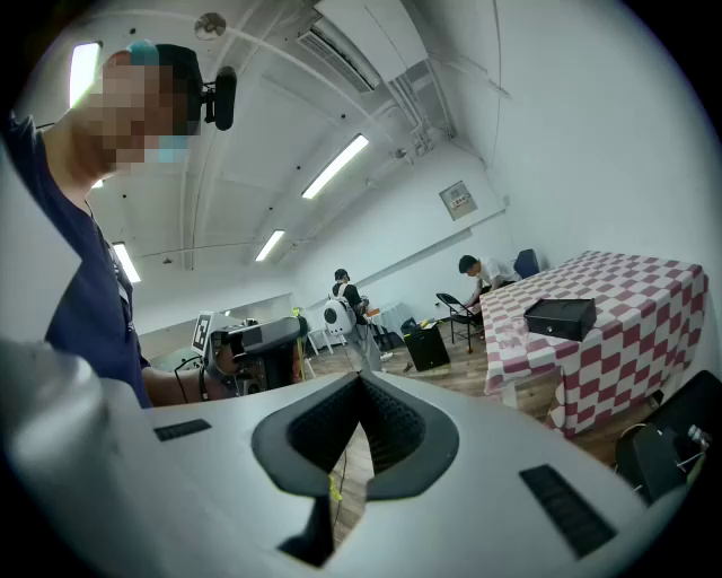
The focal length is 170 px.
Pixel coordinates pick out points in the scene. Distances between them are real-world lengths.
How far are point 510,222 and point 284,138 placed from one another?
355.4 cm

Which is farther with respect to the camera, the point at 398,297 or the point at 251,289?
the point at 251,289

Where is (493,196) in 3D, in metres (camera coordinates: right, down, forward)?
(2.137, -1.460, 2.153)

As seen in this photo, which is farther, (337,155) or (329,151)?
(329,151)

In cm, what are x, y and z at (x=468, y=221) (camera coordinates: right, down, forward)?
(181.5, -110.7, 249.7)

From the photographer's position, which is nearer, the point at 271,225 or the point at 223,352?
the point at 223,352

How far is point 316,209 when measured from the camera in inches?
139.44

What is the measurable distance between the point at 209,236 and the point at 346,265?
10.400ft

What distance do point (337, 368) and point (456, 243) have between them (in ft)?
10.946

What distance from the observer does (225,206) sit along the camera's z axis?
2387mm

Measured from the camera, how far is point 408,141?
2.266 m

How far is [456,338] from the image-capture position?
7.674ft

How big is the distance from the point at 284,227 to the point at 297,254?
1.450 meters

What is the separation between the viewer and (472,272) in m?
1.825

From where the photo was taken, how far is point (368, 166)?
2.805 m

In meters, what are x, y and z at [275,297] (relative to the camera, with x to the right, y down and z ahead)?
(-2.640, 0.311, 4.964)

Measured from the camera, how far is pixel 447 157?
2.386m

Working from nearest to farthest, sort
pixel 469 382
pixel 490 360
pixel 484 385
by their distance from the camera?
pixel 490 360 → pixel 484 385 → pixel 469 382

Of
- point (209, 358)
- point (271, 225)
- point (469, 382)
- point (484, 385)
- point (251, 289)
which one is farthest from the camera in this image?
point (251, 289)

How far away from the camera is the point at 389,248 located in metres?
3.417

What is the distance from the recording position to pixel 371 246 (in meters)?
3.626

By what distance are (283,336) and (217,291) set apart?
4.967 m

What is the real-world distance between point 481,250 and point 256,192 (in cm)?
399.9
